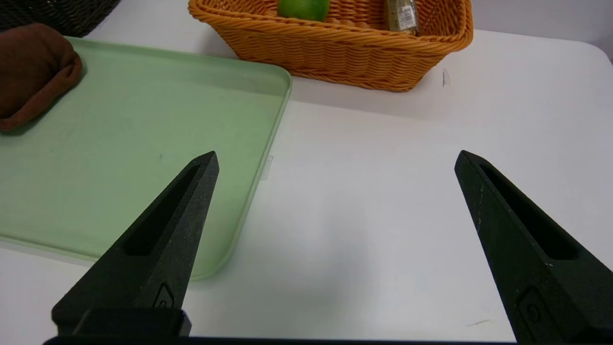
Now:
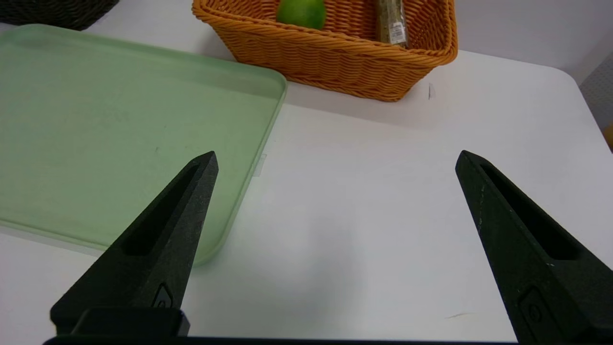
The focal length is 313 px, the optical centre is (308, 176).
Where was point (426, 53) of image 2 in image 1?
[438, 40]
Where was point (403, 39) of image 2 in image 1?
[413, 24]
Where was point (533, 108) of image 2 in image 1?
[558, 89]
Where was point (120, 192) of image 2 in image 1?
[127, 204]
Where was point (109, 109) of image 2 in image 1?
[113, 116]
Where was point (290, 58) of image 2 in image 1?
[293, 52]
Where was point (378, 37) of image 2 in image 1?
[386, 23]
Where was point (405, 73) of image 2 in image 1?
[416, 62]
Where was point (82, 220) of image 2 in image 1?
[90, 234]
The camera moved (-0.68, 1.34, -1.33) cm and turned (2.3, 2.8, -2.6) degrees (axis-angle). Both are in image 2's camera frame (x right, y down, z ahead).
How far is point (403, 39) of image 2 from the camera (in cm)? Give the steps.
In image 1: (413, 24)
Lens distortion: small
With the camera's turn undone = (413, 24) rotated by (-2.3, -2.8, 2.6) degrees = (401, 46)
Parallax in y = 46 - 39 = 7 px, too small to triangulate
Depth by eye ≈ 39.7 cm
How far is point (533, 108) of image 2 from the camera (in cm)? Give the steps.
In image 1: (558, 89)
Lens distortion: small
With the camera's turn undone = (558, 89) rotated by (-2.3, -2.8, 2.6) degrees = (535, 116)
Parallax in y = 116 - 108 = 8 px, too small to triangulate
Depth by eye ≈ 42.6 cm
